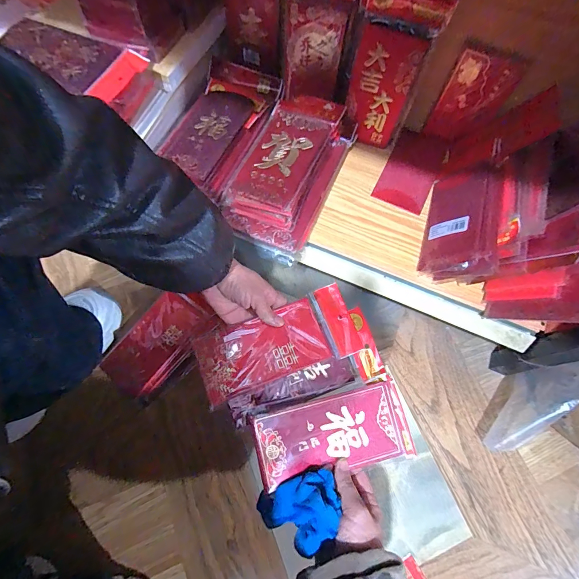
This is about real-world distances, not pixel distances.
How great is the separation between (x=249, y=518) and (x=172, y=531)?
110 mm

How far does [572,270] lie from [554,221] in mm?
71

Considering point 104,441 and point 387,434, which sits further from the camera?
point 104,441

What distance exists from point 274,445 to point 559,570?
46.1cm

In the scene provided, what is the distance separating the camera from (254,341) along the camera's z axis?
0.446 m

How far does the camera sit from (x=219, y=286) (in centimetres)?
40.9

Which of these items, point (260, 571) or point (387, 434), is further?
point (260, 571)

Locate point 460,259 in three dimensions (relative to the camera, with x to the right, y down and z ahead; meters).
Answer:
(0.228, -0.039, 0.452)

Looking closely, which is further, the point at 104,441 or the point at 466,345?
the point at 466,345

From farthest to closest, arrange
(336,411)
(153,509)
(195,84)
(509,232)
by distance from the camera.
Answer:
(195,84)
(153,509)
(509,232)
(336,411)

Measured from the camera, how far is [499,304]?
1.525ft

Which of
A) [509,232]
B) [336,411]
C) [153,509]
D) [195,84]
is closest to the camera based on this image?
[336,411]

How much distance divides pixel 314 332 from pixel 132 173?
0.281 m

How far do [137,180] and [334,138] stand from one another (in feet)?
1.129

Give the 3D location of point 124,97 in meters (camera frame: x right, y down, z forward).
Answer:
(-0.217, -0.252, 0.442)

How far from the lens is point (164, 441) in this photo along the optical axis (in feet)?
1.721

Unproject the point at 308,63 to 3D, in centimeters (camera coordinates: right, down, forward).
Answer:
(2.9, -35.6, 53.3)

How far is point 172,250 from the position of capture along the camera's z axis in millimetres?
334

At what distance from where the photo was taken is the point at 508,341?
49.3 cm

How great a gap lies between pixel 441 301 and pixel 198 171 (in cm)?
41.3

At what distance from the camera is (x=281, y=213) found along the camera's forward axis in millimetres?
460

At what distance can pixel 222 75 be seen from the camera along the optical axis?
58.1cm

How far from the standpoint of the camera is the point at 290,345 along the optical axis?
0.444 m
